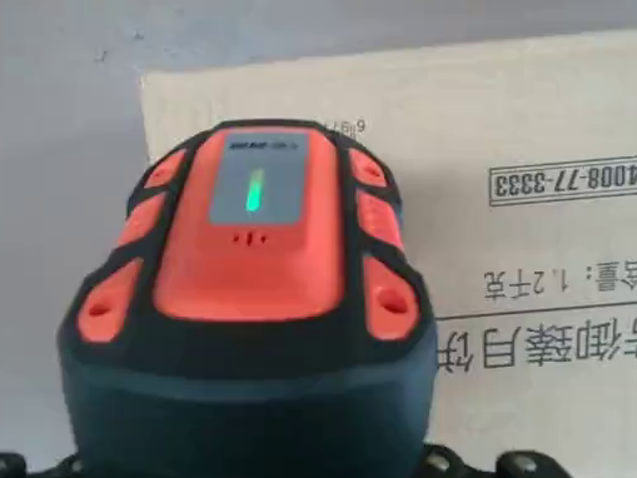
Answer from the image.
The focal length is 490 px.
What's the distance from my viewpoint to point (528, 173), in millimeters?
186 mm
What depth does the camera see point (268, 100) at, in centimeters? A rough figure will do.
18 cm
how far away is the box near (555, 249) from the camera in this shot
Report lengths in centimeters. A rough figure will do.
19 cm
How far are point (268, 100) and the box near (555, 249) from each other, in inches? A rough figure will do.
5 in
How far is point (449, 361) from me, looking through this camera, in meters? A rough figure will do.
0.20 m
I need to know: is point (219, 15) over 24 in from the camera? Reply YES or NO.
NO
